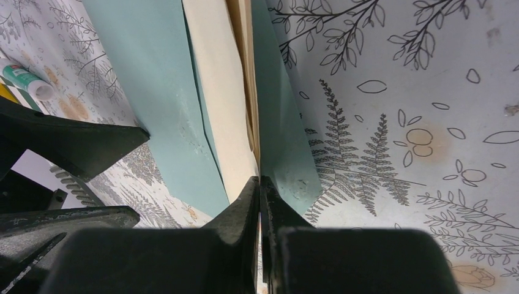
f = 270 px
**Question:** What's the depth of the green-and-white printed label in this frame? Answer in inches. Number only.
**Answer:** 11.3

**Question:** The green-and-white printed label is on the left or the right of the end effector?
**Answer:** left

